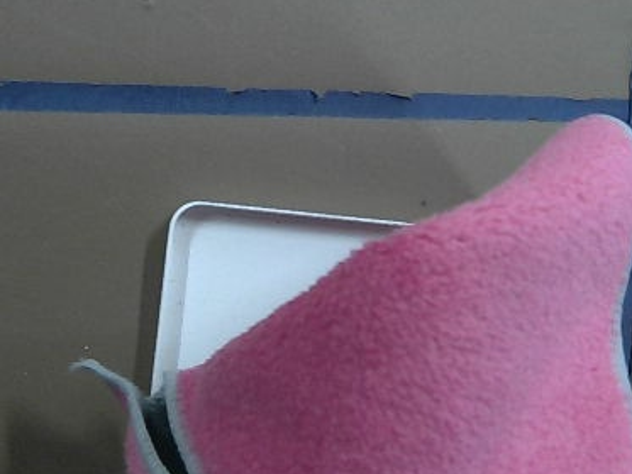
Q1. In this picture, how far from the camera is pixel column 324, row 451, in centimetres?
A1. Pixel column 324, row 451 sits about 15.2 centimetres away.

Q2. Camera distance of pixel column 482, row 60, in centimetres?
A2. The camera is 30.4 centimetres from pixel column 482, row 60.

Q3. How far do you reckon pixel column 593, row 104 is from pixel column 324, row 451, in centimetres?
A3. That's roughly 22.1 centimetres.

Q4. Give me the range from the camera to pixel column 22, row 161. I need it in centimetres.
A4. Roughly 26.3 centimetres.

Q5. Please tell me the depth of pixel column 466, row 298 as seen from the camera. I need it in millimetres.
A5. I'd say 147 millimetres.

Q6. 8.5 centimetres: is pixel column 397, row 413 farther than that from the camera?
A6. yep

